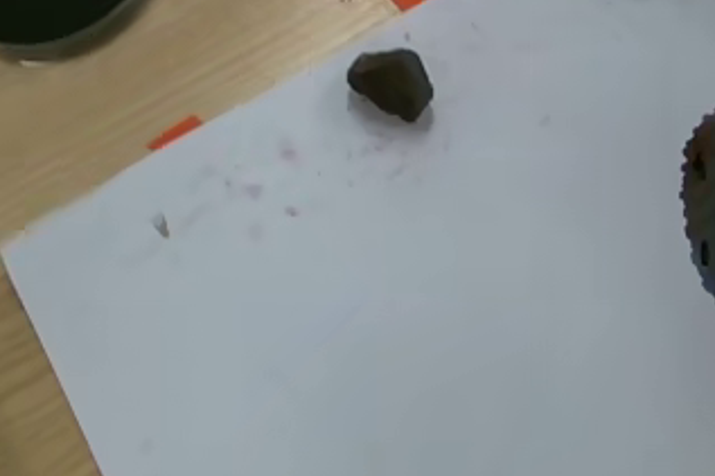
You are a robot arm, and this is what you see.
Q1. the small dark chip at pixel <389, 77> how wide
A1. ~3 cm

